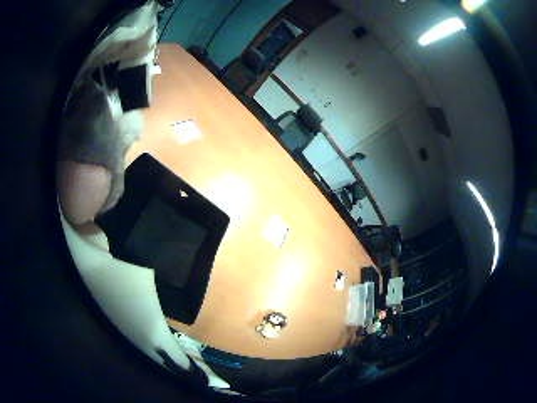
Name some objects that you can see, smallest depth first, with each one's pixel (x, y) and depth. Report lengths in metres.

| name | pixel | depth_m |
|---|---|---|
| fluorescent ceiling light | [187, 131] | 0.595 |
| black office chair | [299, 128] | 1.362 |

